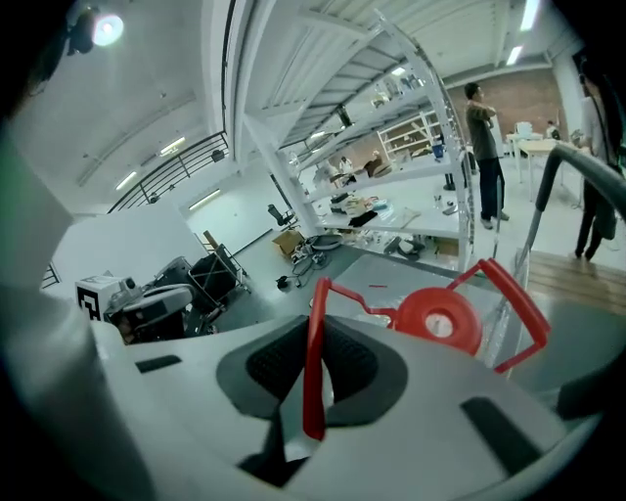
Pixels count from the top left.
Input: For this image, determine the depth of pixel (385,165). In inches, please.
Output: 38 in
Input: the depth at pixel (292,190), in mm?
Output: 2144 mm
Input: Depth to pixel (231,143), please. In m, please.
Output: 2.81 m
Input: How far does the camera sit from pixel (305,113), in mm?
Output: 1133 mm
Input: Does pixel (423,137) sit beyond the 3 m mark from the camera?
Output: yep
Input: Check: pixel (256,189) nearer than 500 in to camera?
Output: yep
